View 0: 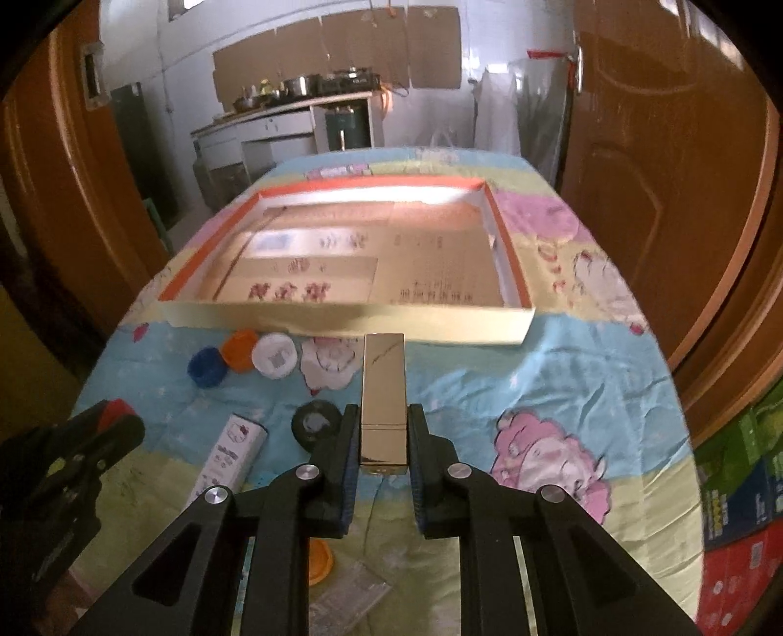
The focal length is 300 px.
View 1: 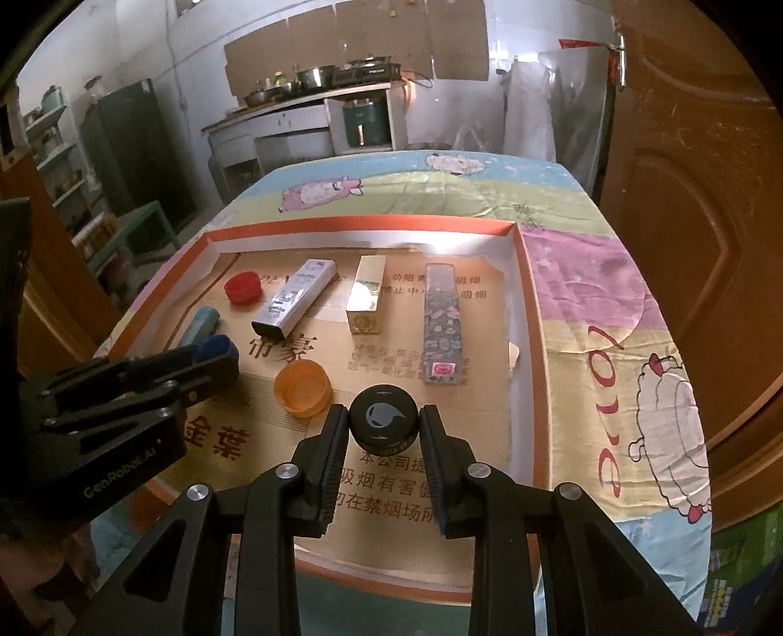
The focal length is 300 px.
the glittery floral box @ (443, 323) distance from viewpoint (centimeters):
15.7
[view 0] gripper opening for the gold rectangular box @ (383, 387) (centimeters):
1.8
